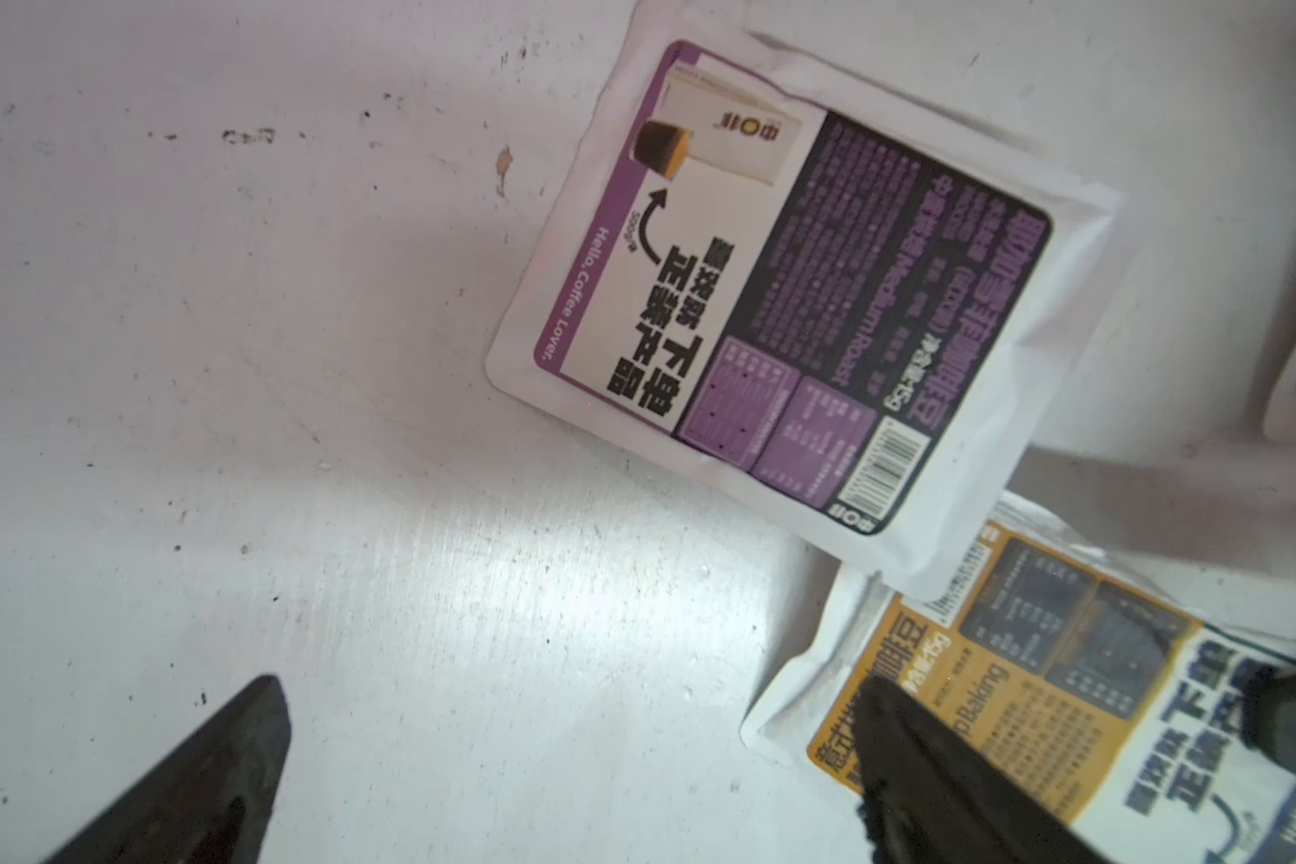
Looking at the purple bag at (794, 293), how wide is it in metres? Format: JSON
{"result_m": 0.14}
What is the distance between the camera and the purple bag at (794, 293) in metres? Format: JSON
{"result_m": 0.15}
